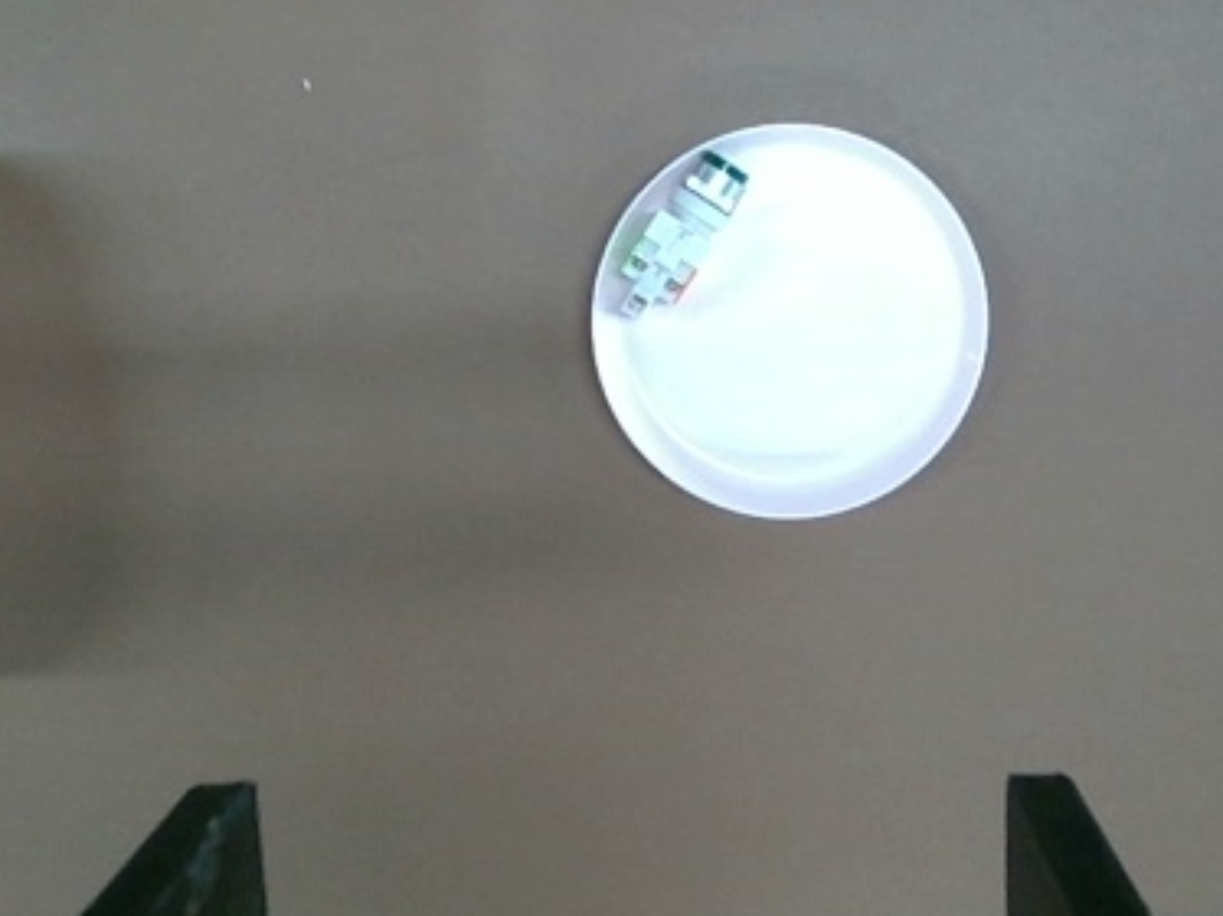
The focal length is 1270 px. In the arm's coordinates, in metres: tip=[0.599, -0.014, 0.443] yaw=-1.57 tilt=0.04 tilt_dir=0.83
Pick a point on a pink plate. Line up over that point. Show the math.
Pink plate: pixel (838, 371)
Going straight down, the gripper lands at: (710, 381)
Gap right in the image ≈ 0.061 m
Gap up in the image ≈ 0.004 m
Image right, in the arm's axes = (cos(yaw), sin(yaw)) = (cos(-1.57), sin(-1.57)) = (0.001, -1.000)
Image up, in the arm's axes = (-sin(yaw), cos(yaw)) = (1.000, 0.001)
Move = gap right × image right + gap up × image up = 0.061 × (0.001, -1.000) + 0.004 × (1.000, 0.001) = (0.004, -0.061) m
New position = tip + move = (0.599, -0.014) + (0.004, -0.061) = (0.603, -0.075) m
Length of the move = √(0.004² + (-0.061)²) = 0.061 m
Lined up before the move (within 0.02 m)? 0.061 ≥ 0.02, so no
